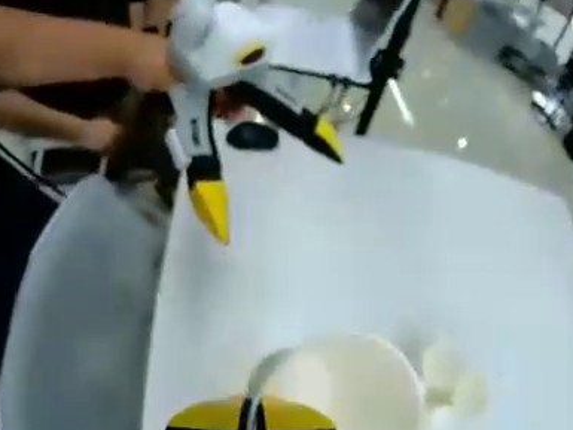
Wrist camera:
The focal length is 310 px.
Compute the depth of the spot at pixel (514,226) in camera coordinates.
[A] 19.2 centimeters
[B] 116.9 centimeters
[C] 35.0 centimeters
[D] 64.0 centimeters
D
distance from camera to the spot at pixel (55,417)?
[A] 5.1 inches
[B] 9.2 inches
B
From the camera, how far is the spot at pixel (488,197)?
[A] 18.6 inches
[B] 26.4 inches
B
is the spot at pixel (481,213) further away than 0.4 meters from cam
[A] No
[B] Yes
B
